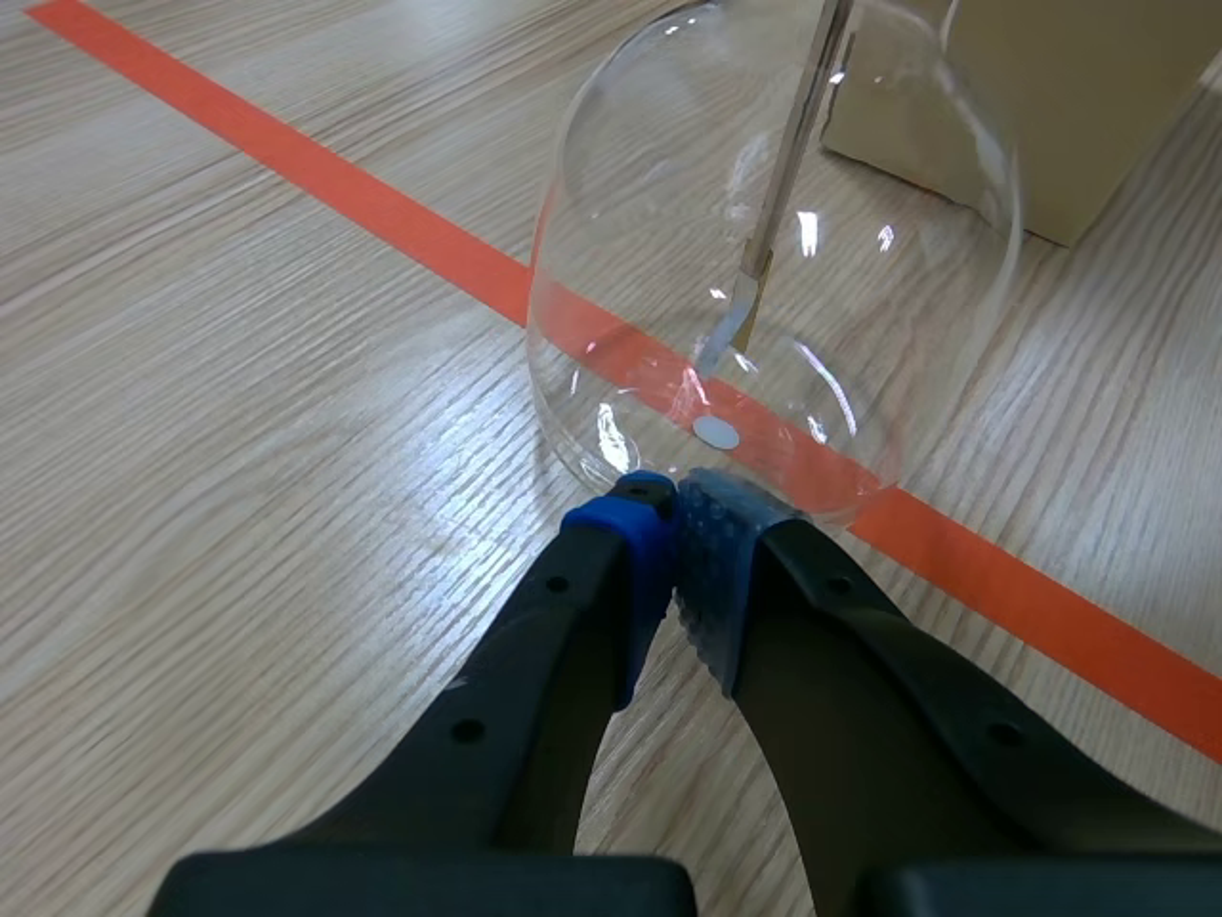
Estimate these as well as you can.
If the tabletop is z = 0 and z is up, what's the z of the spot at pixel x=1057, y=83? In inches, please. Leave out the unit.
1.8
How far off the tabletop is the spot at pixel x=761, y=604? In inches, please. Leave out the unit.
2.2
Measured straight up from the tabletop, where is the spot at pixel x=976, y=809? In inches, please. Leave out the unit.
3.4
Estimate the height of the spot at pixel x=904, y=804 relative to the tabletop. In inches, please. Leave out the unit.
2.9
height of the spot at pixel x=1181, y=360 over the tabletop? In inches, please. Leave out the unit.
0.0
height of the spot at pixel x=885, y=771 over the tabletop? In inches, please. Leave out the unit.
2.8
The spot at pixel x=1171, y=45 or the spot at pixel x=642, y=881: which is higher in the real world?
spot at pixel x=642, y=881
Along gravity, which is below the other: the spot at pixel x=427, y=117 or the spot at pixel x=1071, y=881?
spot at pixel x=427, y=117
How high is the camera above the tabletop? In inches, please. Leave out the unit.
5.9
